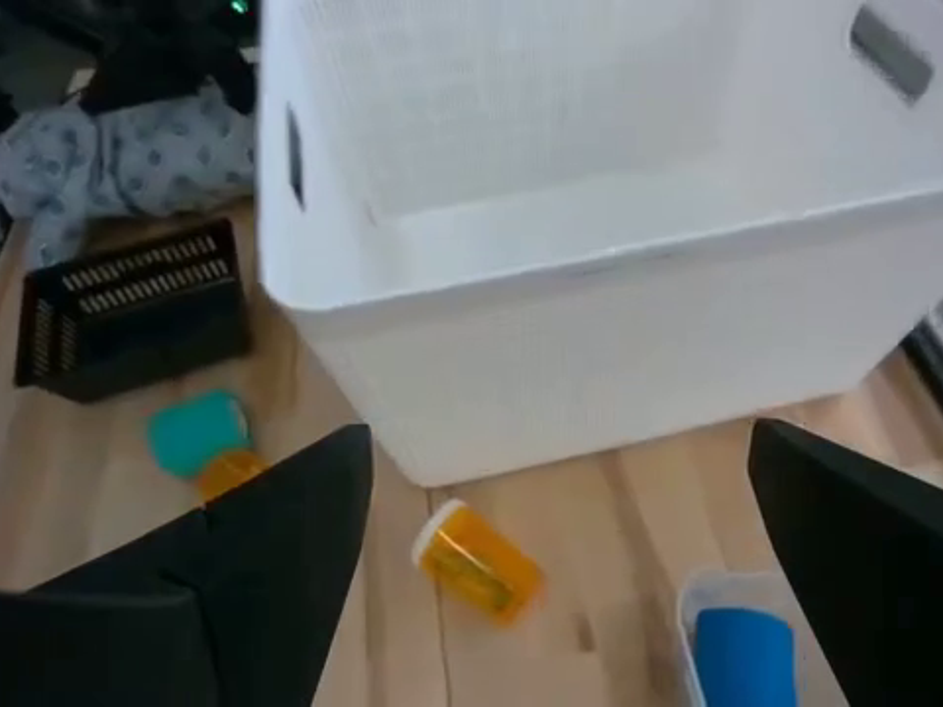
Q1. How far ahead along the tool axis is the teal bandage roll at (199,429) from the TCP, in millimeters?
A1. 277

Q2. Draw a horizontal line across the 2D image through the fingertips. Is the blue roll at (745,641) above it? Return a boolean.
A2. False

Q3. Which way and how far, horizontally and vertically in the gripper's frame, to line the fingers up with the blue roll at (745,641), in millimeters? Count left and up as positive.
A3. (-109, -204)

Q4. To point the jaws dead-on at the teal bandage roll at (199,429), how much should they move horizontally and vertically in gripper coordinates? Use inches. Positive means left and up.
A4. (+8.7, -5.5)

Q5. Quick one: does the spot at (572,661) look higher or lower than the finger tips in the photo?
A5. Lower

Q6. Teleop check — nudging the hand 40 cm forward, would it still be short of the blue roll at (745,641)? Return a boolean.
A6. False

